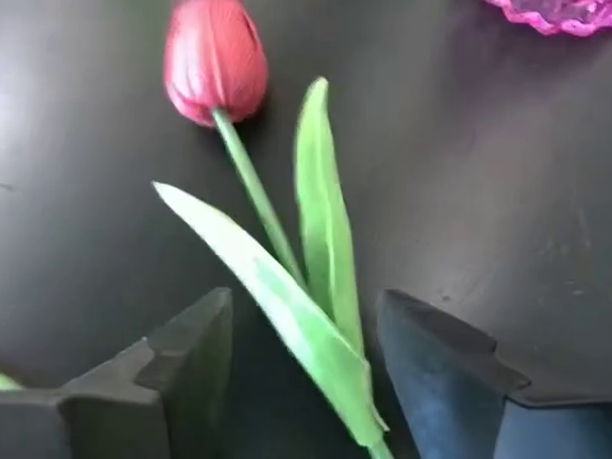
The offset in depth of the surface at (x=413, y=156) relative to the dark red tulip located at (x=218, y=63) is 2.2 cm.
The 3D distance between the dark red tulip located at (x=218, y=63) and the surface at (x=342, y=332) comes to 9.0 cm.
The range from the camera to the surface at (x=531, y=241) is 13.9 cm.
Between the surface at (x=531, y=241) and the surface at (x=198, y=269), the distance is 11.0 cm.
The surface at (x=198, y=269) has a depth from the camera of 14.1 cm.
The surface at (x=342, y=332) sits 12.6 cm from the camera.
The distance from the camera to the surface at (x=360, y=237) is 14.1 cm.
